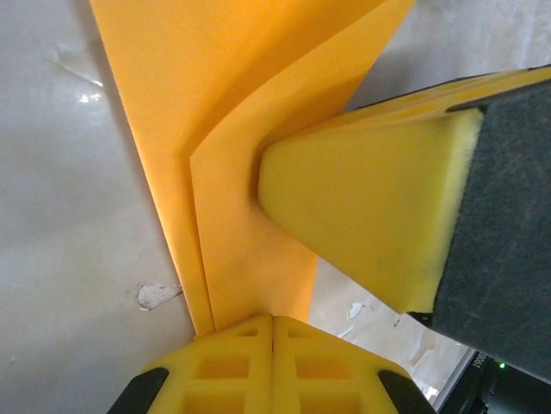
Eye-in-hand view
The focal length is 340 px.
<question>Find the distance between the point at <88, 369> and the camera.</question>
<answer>6.4 cm</answer>
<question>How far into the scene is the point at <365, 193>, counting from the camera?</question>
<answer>5.5 cm</answer>
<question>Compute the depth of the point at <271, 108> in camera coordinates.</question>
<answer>7.0 cm</answer>
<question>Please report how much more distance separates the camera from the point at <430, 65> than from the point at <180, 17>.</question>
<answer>6.7 cm</answer>
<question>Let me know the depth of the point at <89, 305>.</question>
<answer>6.1 cm</answer>
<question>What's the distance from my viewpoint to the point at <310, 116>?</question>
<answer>7.8 cm</answer>
